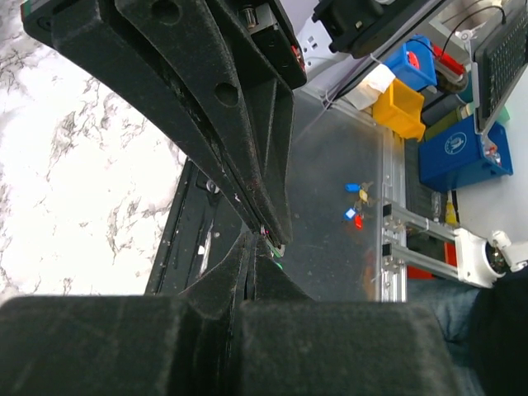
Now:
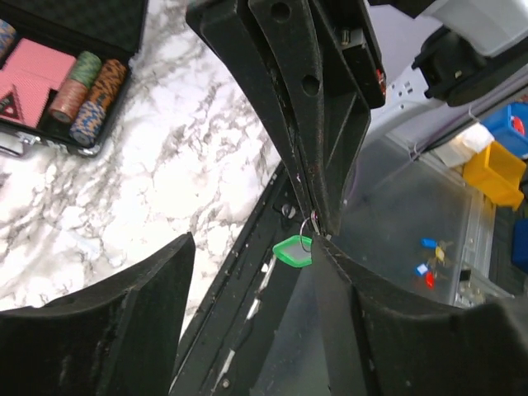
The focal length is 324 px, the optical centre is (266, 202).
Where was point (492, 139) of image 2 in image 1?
[393, 78]
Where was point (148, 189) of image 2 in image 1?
[47, 196]
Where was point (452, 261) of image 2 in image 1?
[374, 199]
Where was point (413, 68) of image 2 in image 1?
[314, 20]
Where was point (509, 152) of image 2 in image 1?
[408, 87]
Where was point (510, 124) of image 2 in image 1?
[406, 60]
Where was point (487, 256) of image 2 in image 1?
[402, 188]
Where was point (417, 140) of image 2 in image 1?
[327, 88]
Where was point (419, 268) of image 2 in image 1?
[347, 213]
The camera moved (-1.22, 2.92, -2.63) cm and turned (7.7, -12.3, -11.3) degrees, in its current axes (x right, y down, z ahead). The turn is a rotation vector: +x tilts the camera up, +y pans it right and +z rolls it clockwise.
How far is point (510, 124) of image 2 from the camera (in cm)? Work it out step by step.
Same point in image 1: (406, 60)
Lens distortion: small
Corrected for the turn = (406, 60) rotated by (-7.7, 12.3, 11.3) degrees = (514, 133)
Shift in y = 133 - 124 = 9 px, too small to triangulate
Estimated depth ≈ 89.2 cm
